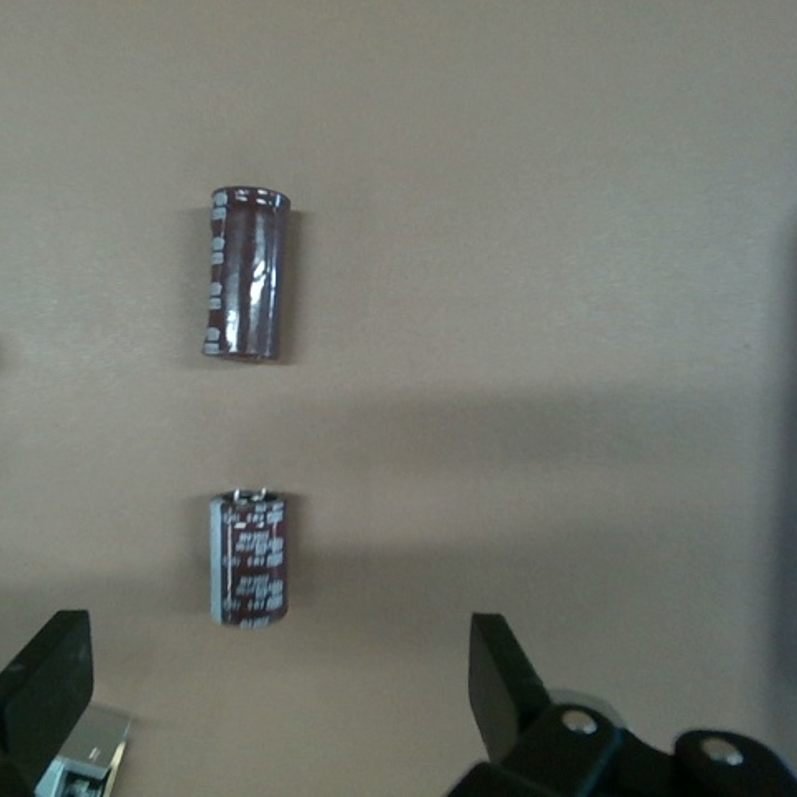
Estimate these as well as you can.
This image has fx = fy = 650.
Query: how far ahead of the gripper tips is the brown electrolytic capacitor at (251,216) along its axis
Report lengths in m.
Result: about 0.076 m
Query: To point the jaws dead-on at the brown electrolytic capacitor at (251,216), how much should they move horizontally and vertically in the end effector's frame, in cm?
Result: 1.4 cm to the left / 12.3 cm up
